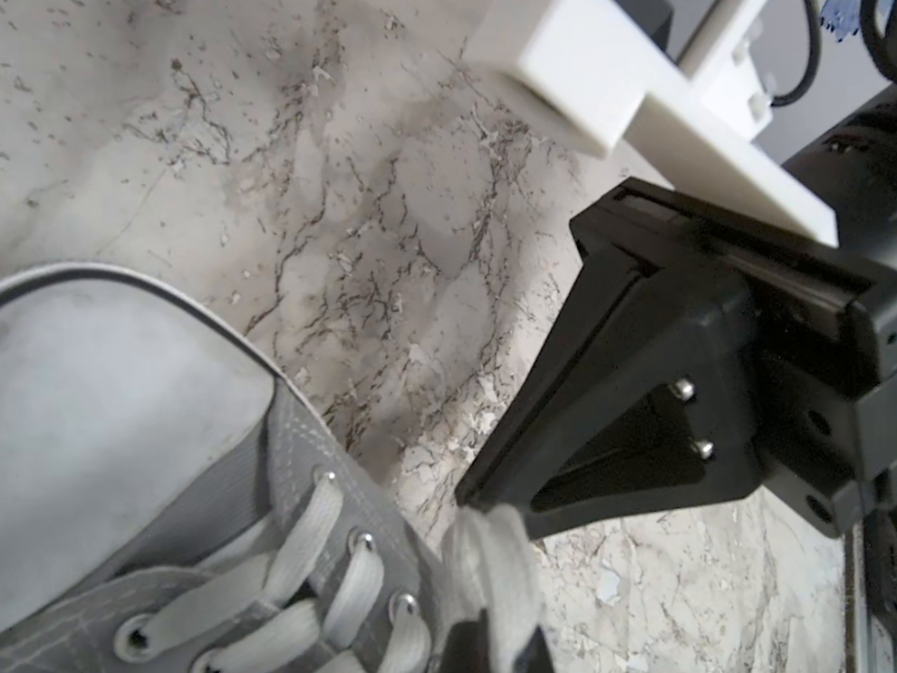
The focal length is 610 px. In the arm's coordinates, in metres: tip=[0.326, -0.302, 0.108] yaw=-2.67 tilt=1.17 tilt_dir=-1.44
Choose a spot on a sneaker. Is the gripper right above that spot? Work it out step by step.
Sneaker: pixel (163, 615)
Where the gripper would land: (347, 672)
Offset right in the image ≈ -0.037 m
Offset up in the image ≈ 0.007 m
Image right, in the arm's axes = (cos(yaw), sin(yaw)) = (cos(-2.67), sin(-2.67)) = (-0.891, -0.454)
Image up, in the arm's axes = (-sin(yaw), cos(yaw)) = (0.454, -0.891)
Move = offset right × image right + offset up × image up = -0.037 × (-0.891, -0.454) + 0.007 × (0.454, -0.891) = (0.036, 0.011) m
Goal = tip + move = (0.326, -0.302) + (0.036, 0.011) = (0.362, -0.291) m
Distance to move = √(0.036² + 0.011²) = 0.038 m
Lined up (within 0.02 m)? 0.038 ≥ 0.02, so no
